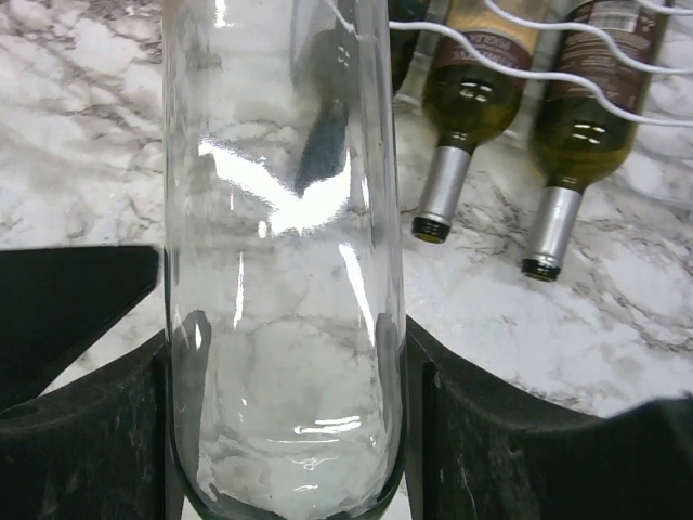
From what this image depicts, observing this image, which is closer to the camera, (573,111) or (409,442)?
(409,442)

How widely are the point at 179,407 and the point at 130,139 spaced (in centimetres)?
33.7

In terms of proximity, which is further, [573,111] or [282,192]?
[573,111]

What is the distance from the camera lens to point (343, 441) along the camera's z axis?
110 millimetres

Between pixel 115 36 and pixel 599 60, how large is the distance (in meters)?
0.384

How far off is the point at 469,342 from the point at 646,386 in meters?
0.160

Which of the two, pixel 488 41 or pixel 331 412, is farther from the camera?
pixel 488 41

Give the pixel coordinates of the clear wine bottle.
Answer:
(283, 217)

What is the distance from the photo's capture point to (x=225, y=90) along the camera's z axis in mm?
124

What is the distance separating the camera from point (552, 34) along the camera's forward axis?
413mm

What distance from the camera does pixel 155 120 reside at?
0.383m

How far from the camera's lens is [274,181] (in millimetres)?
119

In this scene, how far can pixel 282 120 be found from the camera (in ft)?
0.401

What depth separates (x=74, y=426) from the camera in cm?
6.2

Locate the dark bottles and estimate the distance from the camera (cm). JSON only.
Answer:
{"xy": [461, 98], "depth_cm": 34.9}

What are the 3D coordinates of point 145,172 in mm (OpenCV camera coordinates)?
(-167, -72, 378)

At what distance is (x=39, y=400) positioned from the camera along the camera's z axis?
7.7cm

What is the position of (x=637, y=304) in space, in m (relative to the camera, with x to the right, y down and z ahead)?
(0.251, 0.039, 0.421)

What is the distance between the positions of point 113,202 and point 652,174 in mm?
469
